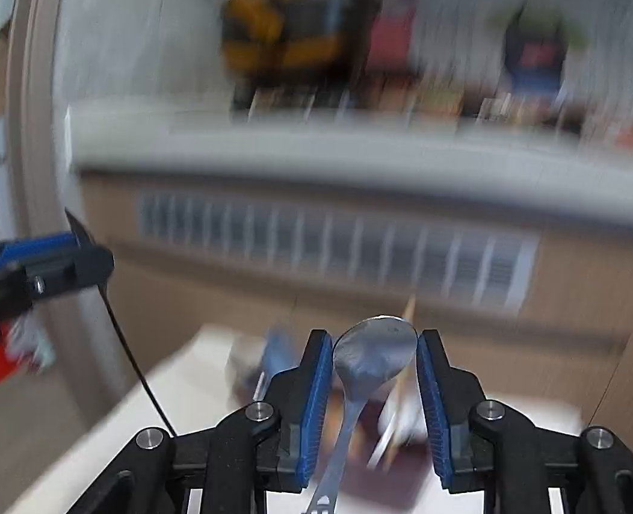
Input: Along the viewing direction, how far away is the silver metal spoon located at (370, 354)?
Output: Approx. 14.3 centimetres
Input: Along the viewing direction, how far away is the dark mat located at (389, 486)?
Output: Approx. 25.5 centimetres
Input: Along the viewing direction, how far away is pixel (215, 294)?
Output: Approx. 55.2 centimetres
Input: Along the viewing direction, how far away is pixel (594, 330)?
Output: Approx. 33.3 centimetres
Input: Along the viewing direction, how far away is pixel (387, 430)?
Output: Approx. 30.3 centimetres
Input: Along the viewing direction, how far away is pixel (255, 275)?
Output: Approx. 50.2 centimetres
Input: From where this photo was taken, how far away is pixel (514, 280)?
Output: Approx. 35.8 centimetres
Input: Say the depth of pixel (428, 507).
Output: Approx. 28.6 centimetres
